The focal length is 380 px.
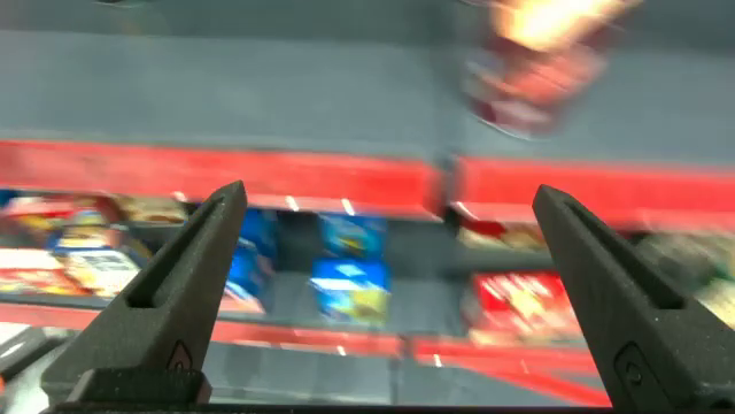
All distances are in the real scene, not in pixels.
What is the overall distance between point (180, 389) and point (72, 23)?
19.27 inches

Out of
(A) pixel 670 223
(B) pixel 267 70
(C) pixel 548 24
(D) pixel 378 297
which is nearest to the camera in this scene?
(C) pixel 548 24

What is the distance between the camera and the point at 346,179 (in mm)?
275

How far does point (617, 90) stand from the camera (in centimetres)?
30.7

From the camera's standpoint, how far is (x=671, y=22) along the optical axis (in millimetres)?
367

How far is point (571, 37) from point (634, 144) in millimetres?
102

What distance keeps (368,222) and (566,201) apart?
1.458 feet

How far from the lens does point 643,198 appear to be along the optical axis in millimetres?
266

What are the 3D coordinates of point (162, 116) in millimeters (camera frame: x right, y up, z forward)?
(-168, 74, 309)

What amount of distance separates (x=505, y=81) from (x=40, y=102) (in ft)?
1.236

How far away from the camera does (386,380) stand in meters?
0.833

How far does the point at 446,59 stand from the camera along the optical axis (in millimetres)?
343

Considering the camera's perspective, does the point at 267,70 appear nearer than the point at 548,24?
No

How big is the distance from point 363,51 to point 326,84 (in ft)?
0.198

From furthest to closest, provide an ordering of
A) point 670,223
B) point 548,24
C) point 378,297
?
point 378,297 > point 670,223 > point 548,24

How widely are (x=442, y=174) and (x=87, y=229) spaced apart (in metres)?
0.476

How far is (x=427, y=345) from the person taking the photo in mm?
562

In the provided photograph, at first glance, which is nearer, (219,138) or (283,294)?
(219,138)

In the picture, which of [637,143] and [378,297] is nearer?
[637,143]

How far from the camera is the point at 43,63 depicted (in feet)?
1.166

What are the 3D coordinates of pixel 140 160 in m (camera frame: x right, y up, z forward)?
(-0.165, 0.034, 0.274)

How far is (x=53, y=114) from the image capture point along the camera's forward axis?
310 millimetres

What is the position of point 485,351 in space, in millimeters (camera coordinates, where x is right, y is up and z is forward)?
(173, -212, 556)
